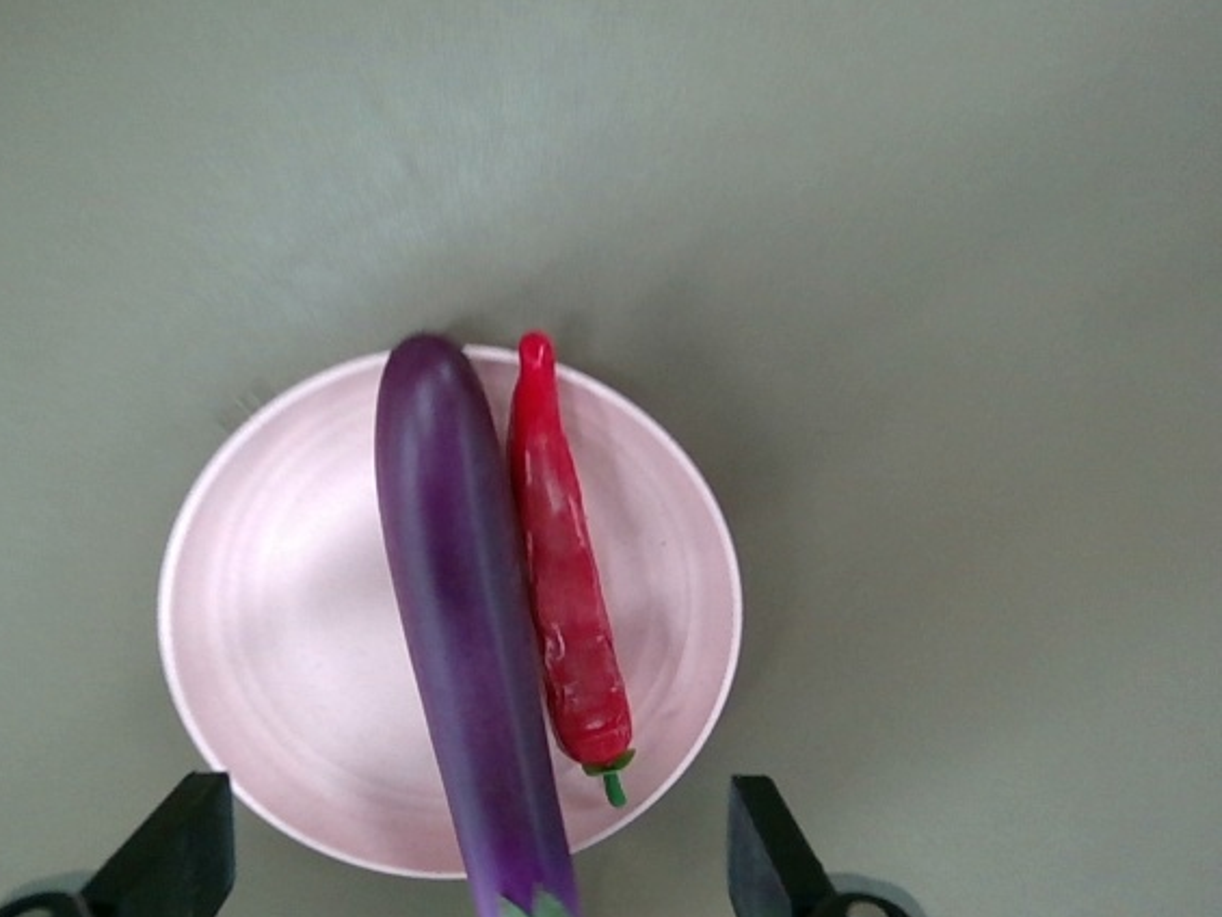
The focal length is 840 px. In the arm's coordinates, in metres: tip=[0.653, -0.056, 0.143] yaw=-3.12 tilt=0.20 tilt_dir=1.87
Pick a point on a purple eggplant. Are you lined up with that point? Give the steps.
Purple eggplant: at (455, 552)
Going straight down, the gripper lands at: (484, 594)
Offset right in the image ≈ -0.008 m
Offset up in the image ≈ 0.014 m
Image right, in the arm's axes = (cos(yaw), sin(yaw)) = (cos(-3.12), sin(-3.12)) = (-1.000, -0.022)
Image up, in the arm's axes = (-sin(yaw), cos(yaw)) = (0.022, -1.000)
Move = offset right × image right + offset up × image up = -0.008 × (-1.000, -0.022) + 0.014 × (0.022, -1.000) = (0.008, -0.014) m
Target = tip + move = (0.653, -0.056) + (0.008, -0.014) = (0.661, -0.070) m
Length of the move = √(0.008² + (-0.014)²) = 0.016 m
Lined up (within 0.02 m)? 0.016 < 0.02, so yes
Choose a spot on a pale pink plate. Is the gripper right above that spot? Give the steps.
Pale pink plate: at (282, 645)
Going straight down, the gripper lands at: (484, 594)
Offset right in the image ≈ -0.076 m
Offset up in the image ≈ -0.037 m
Image right, in the arm's axes = (cos(yaw), sin(yaw)) = (cos(-3.12), sin(-3.12)) = (-1.000, -0.022)
Image up, in the arm's axes = (-sin(yaw), cos(yaw)) = (0.022, -1.000)
Move = offset right × image right + offset up × image up = -0.076 × (-1.000, -0.022) + (-0.037) × (0.022, -1.000) = (0.075, 0.039) m
Target = tip + move = (0.653, -0.056) + (0.075, 0.039) = (0.728, -0.017) m
Length of the move = √(0.075² + 0.039²) = 0.085 m
Lined up (within 0.02 m)? 0.085 ≥ 0.02, so no
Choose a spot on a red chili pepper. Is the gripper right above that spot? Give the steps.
Red chili pepper: at (585, 688)
Going straight down, the gripper lands at: (484, 594)
Offset right in the image ≈ 0.033 m
Offset up in the image ≈ -0.045 m
Image right, in the arm's axes = (cos(yaw), sin(yaw)) = (cos(-3.12), sin(-3.12)) = (-1.000, -0.022)
Image up, in the arm's axes = (-sin(yaw), cos(yaw)) = (0.022, -1.000)
Move = offset right × image right + offset up × image up = 0.033 × (-1.000, -0.022) + (-0.045) × (0.022, -1.000) = (-0.034, 0.044) m
Target = tip + move = (0.653, -0.056) + (-0.034, 0.044) = (0.619, -0.012) m
Length of the move = √((-0.034)² + 0.044²) = 0.056 m
Lined up (within 0.02 m)? 0.056 ≥ 0.02, so no
